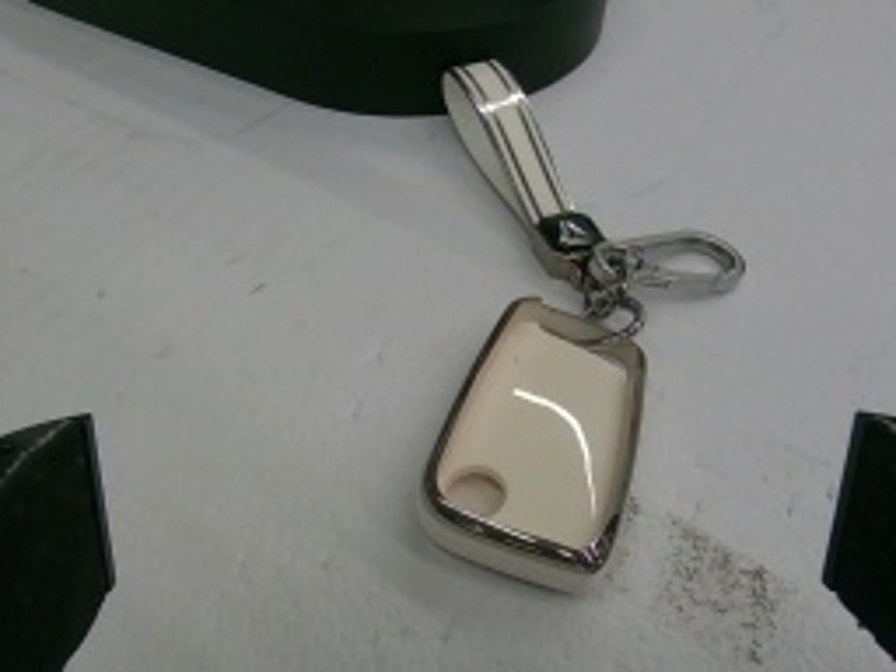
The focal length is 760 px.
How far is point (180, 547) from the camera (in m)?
0.162
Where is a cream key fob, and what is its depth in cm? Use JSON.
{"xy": [526, 481], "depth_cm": 15.9}
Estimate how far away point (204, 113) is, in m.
0.268
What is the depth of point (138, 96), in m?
0.277
